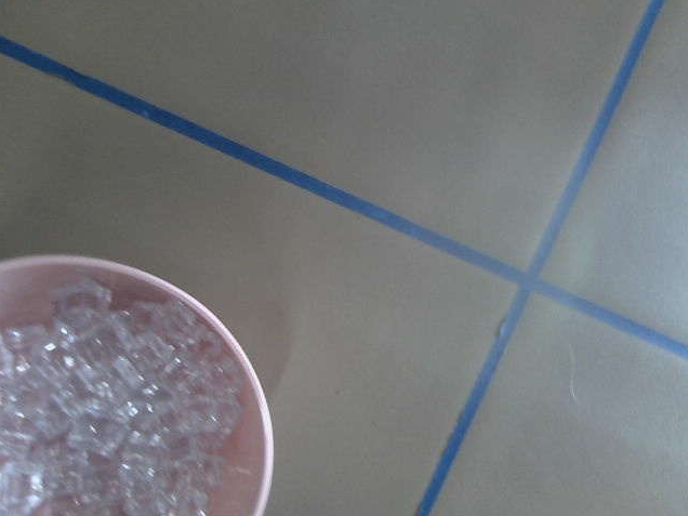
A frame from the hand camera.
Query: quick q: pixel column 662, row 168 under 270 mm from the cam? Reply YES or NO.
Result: NO
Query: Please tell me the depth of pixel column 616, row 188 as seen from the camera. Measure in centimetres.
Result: 36.9 cm
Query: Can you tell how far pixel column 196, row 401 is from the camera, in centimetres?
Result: 30.3 cm
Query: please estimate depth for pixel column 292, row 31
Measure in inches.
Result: 13.1 in
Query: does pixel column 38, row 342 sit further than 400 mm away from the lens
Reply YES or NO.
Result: NO
